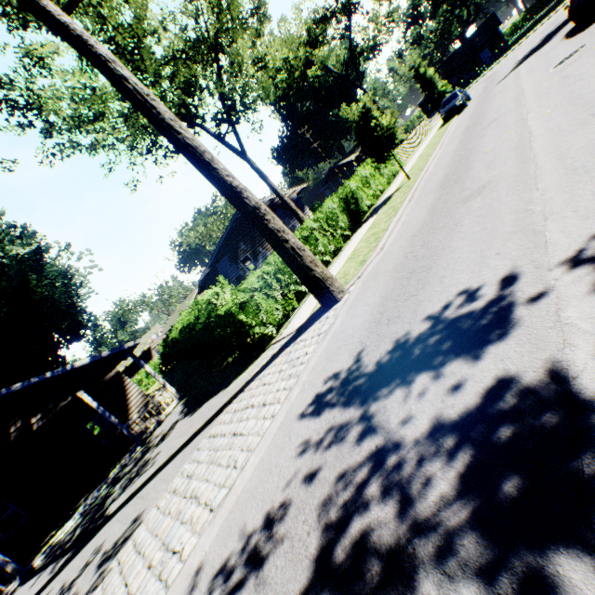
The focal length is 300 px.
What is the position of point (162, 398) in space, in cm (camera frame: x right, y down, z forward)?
(-780, 582, 1716)

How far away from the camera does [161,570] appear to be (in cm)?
460

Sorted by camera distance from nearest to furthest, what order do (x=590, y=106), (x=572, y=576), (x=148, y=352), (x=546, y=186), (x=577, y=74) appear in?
1. (x=572, y=576)
2. (x=546, y=186)
3. (x=590, y=106)
4. (x=577, y=74)
5. (x=148, y=352)

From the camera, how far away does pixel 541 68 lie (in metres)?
14.0

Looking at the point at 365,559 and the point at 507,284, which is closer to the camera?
the point at 365,559

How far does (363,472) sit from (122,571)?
5547 millimetres

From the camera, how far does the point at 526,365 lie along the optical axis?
9.46ft

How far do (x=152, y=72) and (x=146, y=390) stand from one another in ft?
114

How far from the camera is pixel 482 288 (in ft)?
14.1

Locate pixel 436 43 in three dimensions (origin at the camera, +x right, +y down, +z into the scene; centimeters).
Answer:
(3206, -5865, 6862)

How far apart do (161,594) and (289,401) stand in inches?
129

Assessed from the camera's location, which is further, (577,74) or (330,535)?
(577,74)

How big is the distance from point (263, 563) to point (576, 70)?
1516 cm

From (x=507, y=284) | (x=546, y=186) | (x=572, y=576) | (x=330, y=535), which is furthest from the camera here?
(x=546, y=186)

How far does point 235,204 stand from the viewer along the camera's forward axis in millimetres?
8266

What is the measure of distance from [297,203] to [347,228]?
12242 mm

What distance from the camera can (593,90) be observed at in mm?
7137

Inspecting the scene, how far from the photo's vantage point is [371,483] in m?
3.12

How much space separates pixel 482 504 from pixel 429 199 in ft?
32.9

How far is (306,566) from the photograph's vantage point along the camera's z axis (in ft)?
9.61

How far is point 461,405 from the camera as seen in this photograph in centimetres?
306

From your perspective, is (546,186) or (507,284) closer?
(507,284)

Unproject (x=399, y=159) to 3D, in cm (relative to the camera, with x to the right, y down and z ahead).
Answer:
(804, -1091, 2350)
